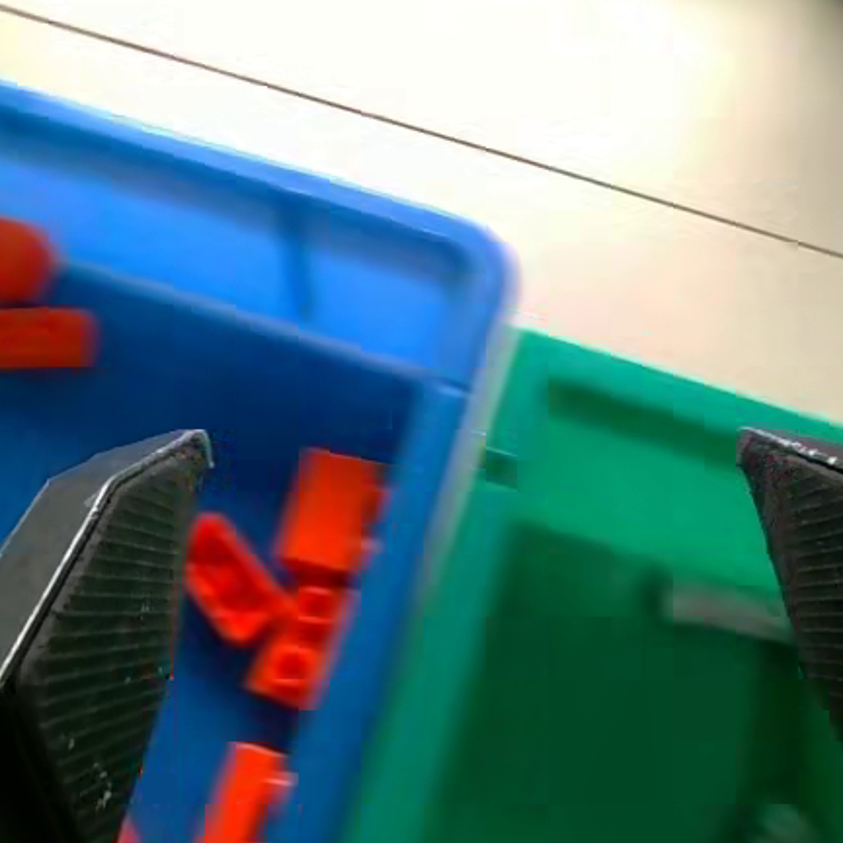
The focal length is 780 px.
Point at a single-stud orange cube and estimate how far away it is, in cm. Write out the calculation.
Pixel: (18, 338)
Endpoints: (30, 309), (30, 367)
Apparent span = 367 - 309 = 58 px
True span ≈ 1.7 cm
Depth = focal length · true span / apparent span = 780 · 1.7 / 58 = 22.9 cm
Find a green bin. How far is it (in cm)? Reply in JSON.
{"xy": [615, 564], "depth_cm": 20.3}
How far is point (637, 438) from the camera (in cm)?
16.3
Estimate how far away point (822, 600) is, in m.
0.082
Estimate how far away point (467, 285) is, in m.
0.182
